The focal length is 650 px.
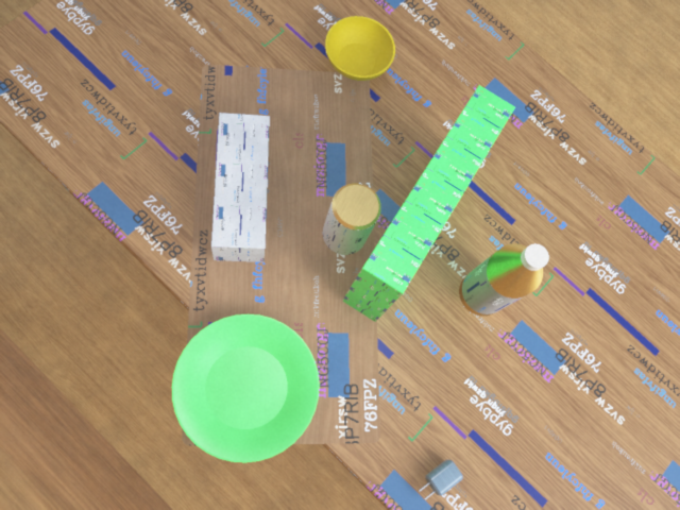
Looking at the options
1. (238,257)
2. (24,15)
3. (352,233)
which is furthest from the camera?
(24,15)

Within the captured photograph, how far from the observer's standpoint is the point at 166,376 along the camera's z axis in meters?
1.46

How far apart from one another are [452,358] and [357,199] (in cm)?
27.5

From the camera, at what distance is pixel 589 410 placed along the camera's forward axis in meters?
0.94

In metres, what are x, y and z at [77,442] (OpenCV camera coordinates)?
(-0.459, 0.328, 1.128)

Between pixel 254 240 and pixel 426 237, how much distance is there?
23.7 cm

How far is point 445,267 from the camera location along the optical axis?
3.190ft

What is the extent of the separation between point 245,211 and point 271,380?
23.4 cm

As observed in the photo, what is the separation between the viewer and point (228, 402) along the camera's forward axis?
0.87 meters

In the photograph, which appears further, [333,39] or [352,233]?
[333,39]

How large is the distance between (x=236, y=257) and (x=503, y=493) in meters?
0.49

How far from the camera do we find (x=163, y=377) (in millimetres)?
1457

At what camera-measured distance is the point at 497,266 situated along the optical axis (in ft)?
2.71

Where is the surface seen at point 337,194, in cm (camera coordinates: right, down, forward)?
(-0.4, -7.9, 85.1)

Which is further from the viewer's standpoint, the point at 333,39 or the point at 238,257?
the point at 333,39

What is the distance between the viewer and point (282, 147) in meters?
0.99

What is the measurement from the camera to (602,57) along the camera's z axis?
1.88 meters

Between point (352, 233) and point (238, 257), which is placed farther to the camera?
point (238, 257)

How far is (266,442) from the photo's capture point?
85.3 centimetres

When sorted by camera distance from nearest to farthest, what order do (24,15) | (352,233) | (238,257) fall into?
(352,233) < (238,257) < (24,15)

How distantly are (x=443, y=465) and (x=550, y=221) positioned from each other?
0.42m

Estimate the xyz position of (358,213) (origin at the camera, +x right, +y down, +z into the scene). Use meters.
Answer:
(0.024, -0.055, 0.847)

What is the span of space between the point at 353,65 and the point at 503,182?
12.06 inches
